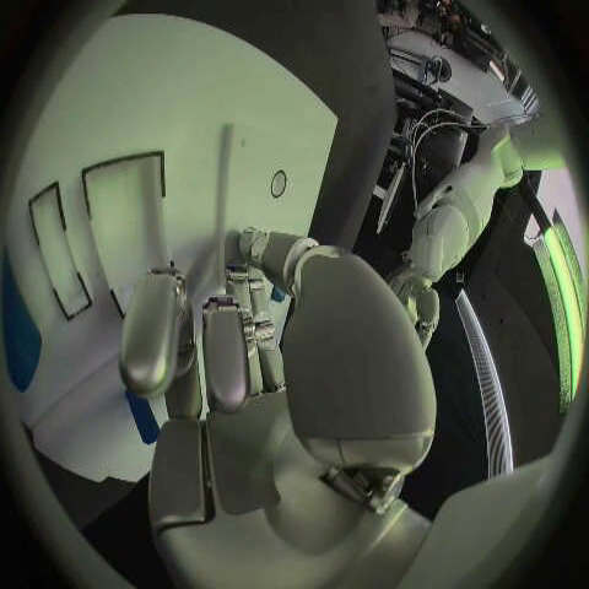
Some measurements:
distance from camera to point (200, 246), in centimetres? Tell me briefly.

From the viewpoint of this photo, point (200, 246) is 11.1 cm away.

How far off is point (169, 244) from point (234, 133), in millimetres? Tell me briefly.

Measured in 3D, the distance from point (234, 133) to point (169, 244) is 74 mm.

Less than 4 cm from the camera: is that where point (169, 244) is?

No

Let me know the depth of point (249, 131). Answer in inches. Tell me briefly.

The camera sees point (249, 131) at a depth of 3.7 in.

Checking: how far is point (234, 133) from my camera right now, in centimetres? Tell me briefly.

The distance from the camera to point (234, 133) is 8.7 cm.

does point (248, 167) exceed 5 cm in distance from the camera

Yes

